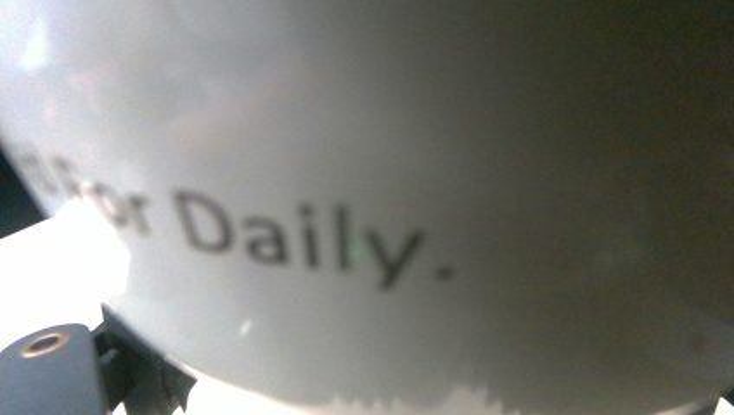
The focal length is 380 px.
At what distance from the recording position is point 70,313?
349 mm

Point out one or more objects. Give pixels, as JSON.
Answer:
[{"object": "cup", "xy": [373, 173]}]
